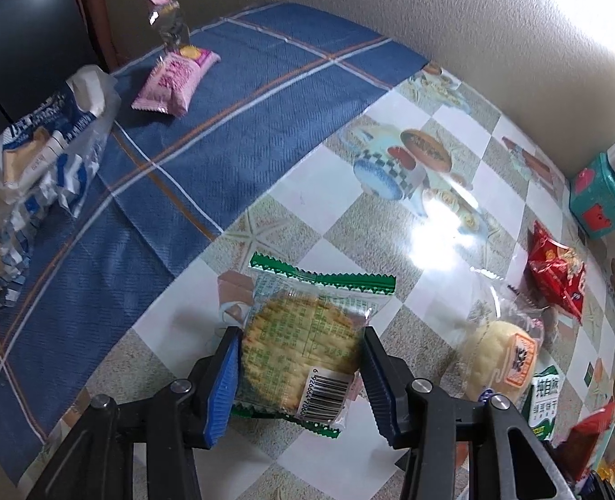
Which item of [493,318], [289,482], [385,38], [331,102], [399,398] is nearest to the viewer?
[399,398]

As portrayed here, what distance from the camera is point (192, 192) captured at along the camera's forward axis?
17.6 centimetres

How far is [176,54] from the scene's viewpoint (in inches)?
7.35

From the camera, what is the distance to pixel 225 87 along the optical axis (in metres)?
0.223

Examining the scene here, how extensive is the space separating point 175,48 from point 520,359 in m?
0.365

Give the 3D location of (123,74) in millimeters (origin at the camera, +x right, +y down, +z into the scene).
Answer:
(-215, -213, 229)

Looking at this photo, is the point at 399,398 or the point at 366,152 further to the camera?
the point at 366,152

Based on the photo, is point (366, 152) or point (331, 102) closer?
point (366, 152)

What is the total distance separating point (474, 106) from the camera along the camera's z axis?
26.6 cm

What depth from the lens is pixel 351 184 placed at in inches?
7.61

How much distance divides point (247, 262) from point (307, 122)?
12.7cm

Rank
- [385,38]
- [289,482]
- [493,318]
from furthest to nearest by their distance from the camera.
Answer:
1. [385,38]
2. [493,318]
3. [289,482]

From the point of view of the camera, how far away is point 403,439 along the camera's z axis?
6.0cm

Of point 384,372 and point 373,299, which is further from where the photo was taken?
point 373,299

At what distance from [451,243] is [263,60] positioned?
0.257 metres

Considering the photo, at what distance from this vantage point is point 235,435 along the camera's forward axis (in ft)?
0.409

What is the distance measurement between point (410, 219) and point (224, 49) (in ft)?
0.919

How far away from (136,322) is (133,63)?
317 millimetres

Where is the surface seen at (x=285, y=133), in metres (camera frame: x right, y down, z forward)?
(-0.016, -0.091, 0.205)

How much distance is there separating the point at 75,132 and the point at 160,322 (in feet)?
0.556

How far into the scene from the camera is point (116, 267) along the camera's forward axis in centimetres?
15.0

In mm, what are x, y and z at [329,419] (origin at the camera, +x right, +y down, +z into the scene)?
(9, 67, 96)

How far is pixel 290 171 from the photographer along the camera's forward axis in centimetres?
19.1
